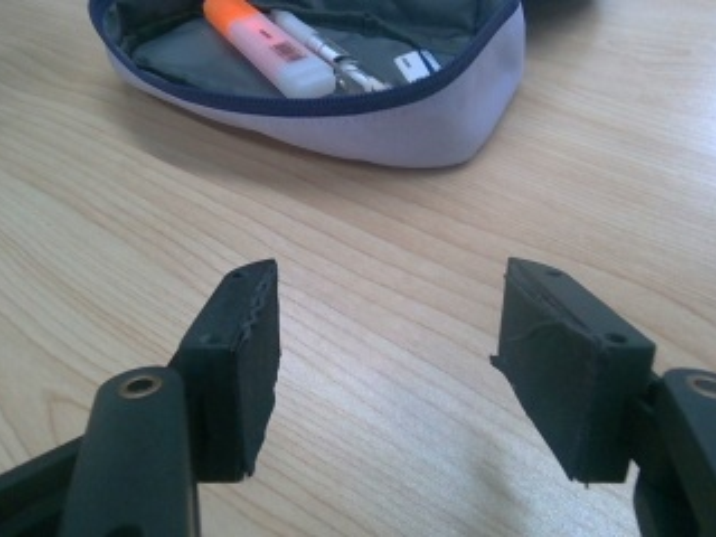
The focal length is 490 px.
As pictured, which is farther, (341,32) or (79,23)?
(79,23)

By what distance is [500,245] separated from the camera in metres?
0.172

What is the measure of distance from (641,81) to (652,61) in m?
0.020

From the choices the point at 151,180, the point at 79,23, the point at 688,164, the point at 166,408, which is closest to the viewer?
the point at 166,408

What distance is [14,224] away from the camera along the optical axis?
211 millimetres

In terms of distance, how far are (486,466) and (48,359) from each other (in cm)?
14.5

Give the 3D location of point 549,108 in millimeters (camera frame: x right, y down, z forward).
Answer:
(86, -72, 218)

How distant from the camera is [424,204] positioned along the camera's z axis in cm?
18.8

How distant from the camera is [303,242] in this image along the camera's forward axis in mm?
183

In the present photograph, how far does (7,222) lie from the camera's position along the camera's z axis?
21.2cm

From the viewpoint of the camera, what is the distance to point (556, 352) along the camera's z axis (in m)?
0.079

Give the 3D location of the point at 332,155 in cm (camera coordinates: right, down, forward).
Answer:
(-1.1, -5.0, 21.5)

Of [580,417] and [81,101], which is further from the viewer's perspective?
[81,101]

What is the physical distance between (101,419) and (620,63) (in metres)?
0.264

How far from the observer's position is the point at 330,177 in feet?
0.673

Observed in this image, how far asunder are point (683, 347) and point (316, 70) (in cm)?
18.2

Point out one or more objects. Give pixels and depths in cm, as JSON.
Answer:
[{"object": "highlighter", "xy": [269, 45], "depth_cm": 24.2}, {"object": "case", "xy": [403, 115], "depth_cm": 17.5}, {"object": "pen", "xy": [325, 45], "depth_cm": 25.0}]

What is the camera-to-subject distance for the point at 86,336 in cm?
16.7
